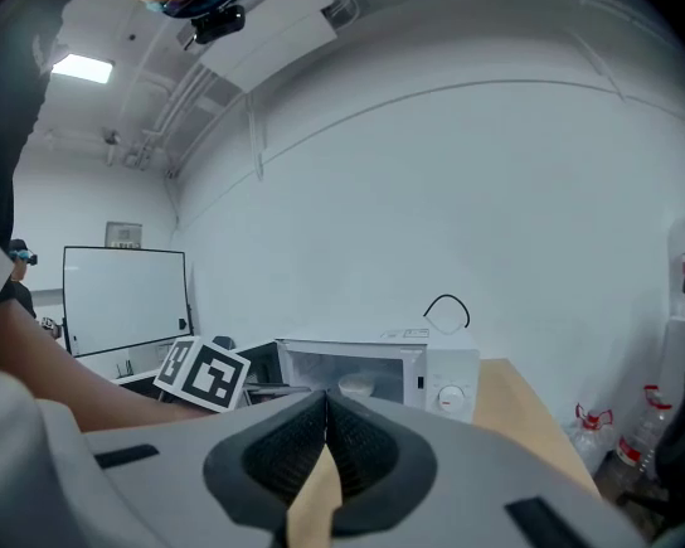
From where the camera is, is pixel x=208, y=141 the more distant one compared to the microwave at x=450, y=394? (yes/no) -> yes
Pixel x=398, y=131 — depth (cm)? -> 84.3 cm
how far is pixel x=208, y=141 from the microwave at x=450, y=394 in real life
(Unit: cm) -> 280.0 cm
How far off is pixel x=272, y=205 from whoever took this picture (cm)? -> 117.2 cm
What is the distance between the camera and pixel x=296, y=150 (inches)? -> 43.7 in
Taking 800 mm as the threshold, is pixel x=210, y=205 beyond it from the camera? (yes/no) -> yes
